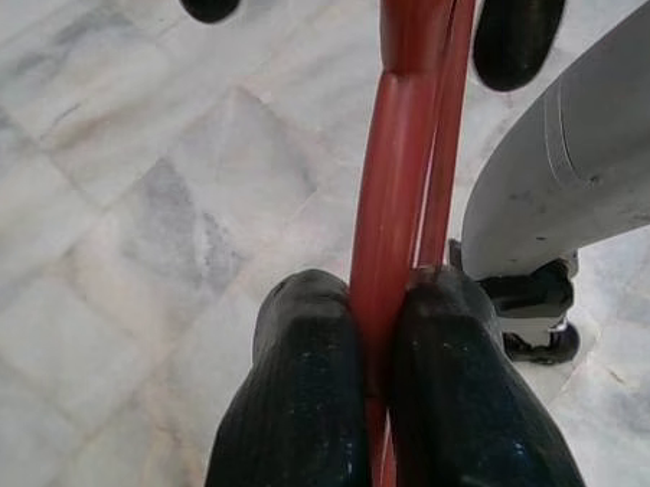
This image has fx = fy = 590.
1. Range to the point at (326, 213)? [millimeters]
911
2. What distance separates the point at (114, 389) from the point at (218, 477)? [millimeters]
878
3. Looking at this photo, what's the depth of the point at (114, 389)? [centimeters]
86.2
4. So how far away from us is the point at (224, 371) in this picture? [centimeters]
85.0
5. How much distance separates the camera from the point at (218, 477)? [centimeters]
6.0
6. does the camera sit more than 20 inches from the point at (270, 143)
yes
